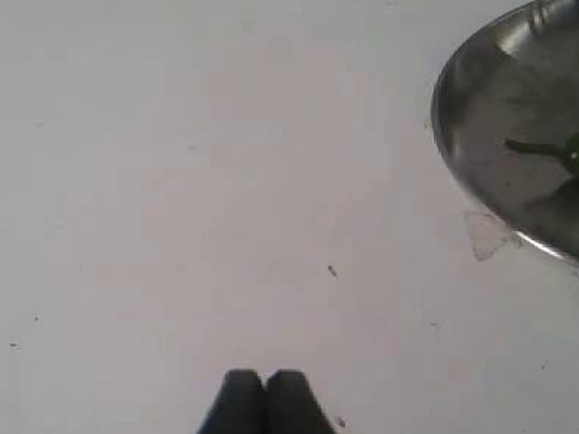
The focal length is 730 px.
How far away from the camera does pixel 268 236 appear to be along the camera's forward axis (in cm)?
33.1

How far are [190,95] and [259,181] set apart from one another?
0.10 m

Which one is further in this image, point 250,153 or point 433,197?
point 250,153

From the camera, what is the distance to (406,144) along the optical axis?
1.219 feet

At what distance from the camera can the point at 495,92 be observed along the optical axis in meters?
0.39

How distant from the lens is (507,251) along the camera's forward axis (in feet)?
1.00

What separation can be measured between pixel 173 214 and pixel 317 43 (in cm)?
17.6

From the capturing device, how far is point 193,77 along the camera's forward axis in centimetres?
45.6

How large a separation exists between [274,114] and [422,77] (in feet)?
0.28

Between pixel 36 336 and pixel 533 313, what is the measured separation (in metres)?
0.20

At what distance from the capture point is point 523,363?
26.1 cm

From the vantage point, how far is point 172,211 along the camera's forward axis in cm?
35.4

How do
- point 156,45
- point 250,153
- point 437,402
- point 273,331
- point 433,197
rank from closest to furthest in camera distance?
point 437,402
point 273,331
point 433,197
point 250,153
point 156,45

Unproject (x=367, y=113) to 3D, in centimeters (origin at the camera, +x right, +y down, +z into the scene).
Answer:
(4.2, -5.6, 39.9)

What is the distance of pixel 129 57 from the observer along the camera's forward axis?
0.49 m

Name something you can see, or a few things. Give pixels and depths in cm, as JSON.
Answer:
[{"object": "plate", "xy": [480, 71], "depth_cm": 39.6}]

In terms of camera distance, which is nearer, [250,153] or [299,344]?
[299,344]

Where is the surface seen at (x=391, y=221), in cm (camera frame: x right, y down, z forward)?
(4.6, 0.2, 32.8)
